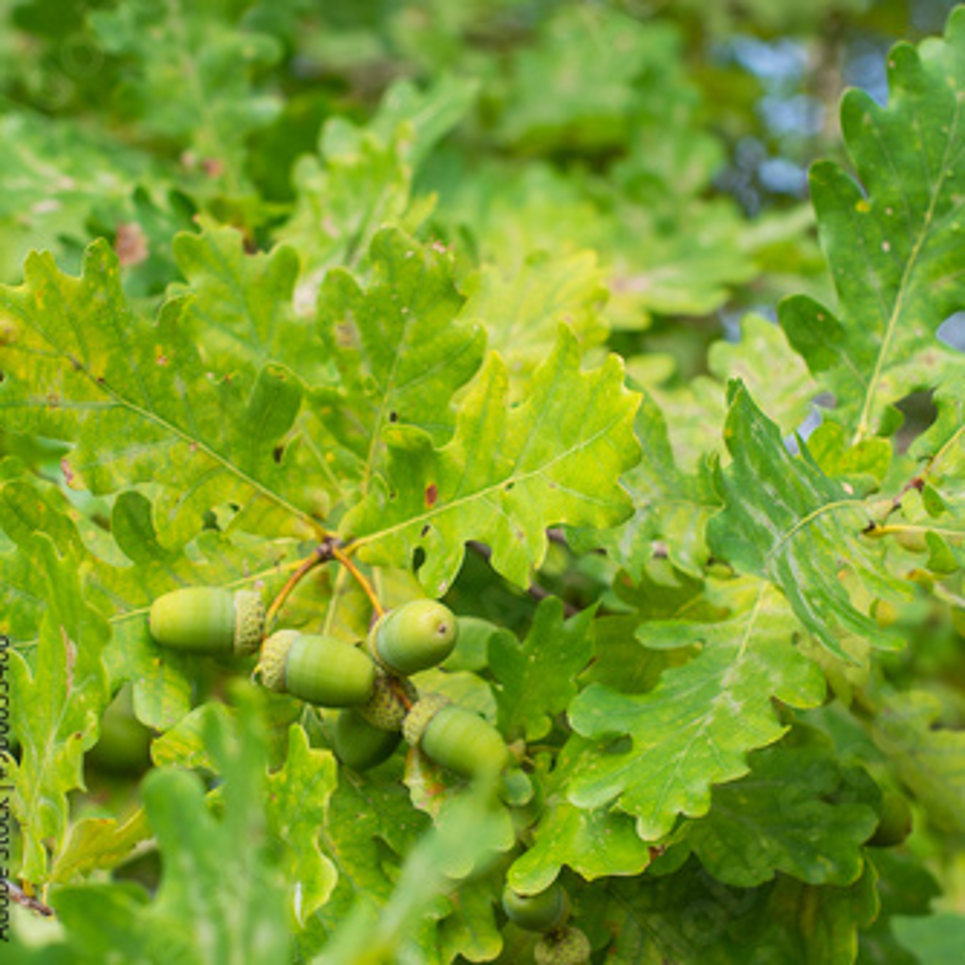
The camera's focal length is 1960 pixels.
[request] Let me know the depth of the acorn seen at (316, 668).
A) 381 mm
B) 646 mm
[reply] A
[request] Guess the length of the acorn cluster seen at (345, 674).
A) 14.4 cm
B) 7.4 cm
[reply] B
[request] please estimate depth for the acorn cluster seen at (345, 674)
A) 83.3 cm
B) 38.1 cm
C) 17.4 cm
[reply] B
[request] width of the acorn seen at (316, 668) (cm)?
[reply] 1.3 cm
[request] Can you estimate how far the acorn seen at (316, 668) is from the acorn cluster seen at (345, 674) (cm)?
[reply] 0.6 cm
